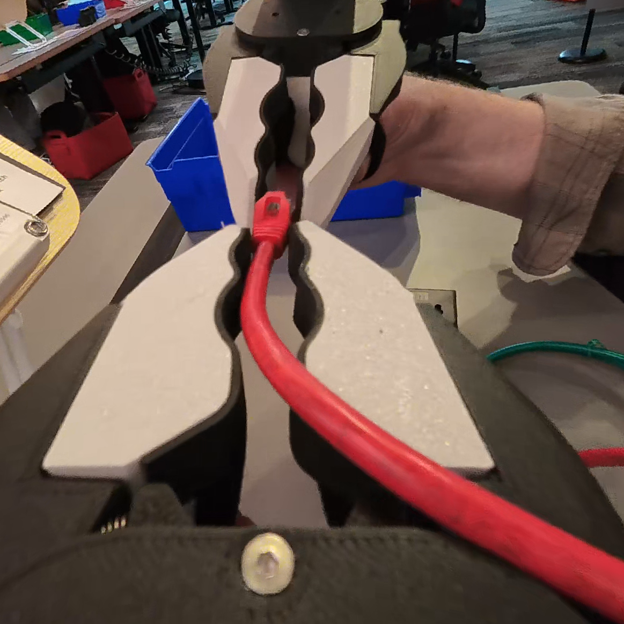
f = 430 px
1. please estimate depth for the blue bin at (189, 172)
450 mm
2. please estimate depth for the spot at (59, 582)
49 mm
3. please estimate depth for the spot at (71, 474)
62 mm
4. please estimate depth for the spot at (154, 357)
79 mm
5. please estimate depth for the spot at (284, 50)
190 mm
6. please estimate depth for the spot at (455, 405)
77 mm
